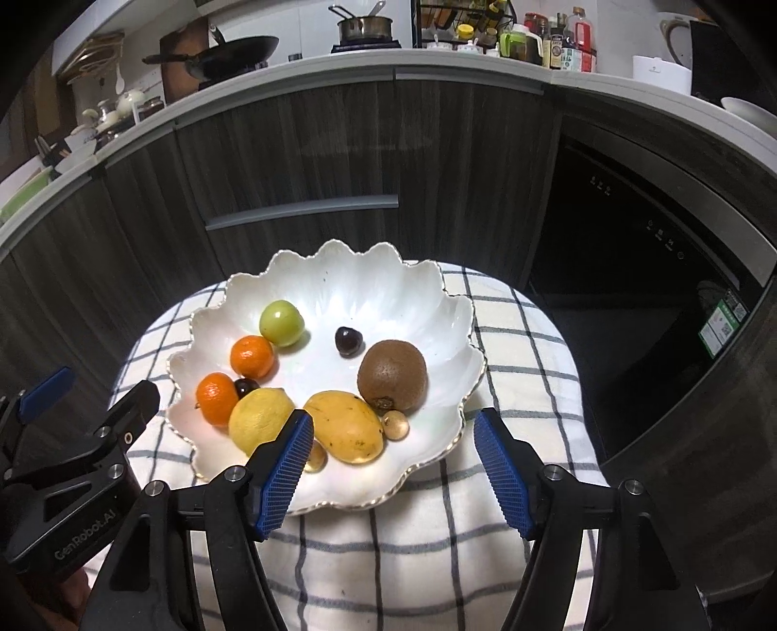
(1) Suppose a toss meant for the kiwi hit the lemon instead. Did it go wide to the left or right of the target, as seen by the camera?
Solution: Left.
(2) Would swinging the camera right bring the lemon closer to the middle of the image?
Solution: No.
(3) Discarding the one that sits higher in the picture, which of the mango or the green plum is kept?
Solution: The mango.
